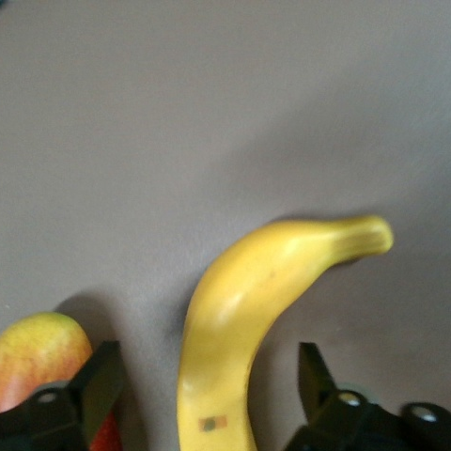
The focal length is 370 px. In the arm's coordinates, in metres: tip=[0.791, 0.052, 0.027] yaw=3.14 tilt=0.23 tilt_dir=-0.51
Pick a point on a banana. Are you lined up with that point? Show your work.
Banana: pixel (238, 329)
Spot straight below the gripper: (208, 367)
Error right in the image ≈ 0.016 m
Error up in the image ≈ 0.020 m
Image right, in the arm's axes = (cos(yaw), sin(yaw)) = (cos(3.14), sin(3.14)) = (-1.000, 0.002)
Image up, in the arm's axes = (-sin(yaw), cos(yaw)) = (-0.002, -1.000)
Move = error right × image right + error up × image up = 0.016 × (-1.000, 0.002) + 0.020 × (-0.002, -1.000) = (-0.016, -0.020) m
Target = tip + move = (0.791, 0.052) + (-0.016, -0.020) = (0.775, 0.032) m
Distance to move = √((-0.016)² + (-0.020)²) = 0.026 m
Lined up (within 0.02 m)? 0.026 ≥ 0.02, so no
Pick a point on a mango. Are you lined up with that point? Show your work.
Mango: pixel (31, 361)
Spot straight below the gripper: (208, 367)
Error right in the image ≈ -0.076 m
Error up in the image ≈ 0.005 m
Image right, in the arm's axes = (cos(yaw), sin(yaw)) = (cos(3.14), sin(3.14)) = (-1.000, 0.002)
Image up, in the arm's axes = (-sin(yaw), cos(yaw)) = (-0.002, -1.000)
Move = error right × image right + error up × image up = -0.076 × (-1.000, 0.002) + 0.005 × (-0.002, -1.000) = (0.076, -0.005) m
Target = tip + move = (0.791, 0.052) + (0.076, -0.005) = (0.867, 0.047) m
Distance to move = √(0.076² + (-0.005)²) = 0.076 m
Lined up (within 0.02 m)? 0.076 ≥ 0.02, so no
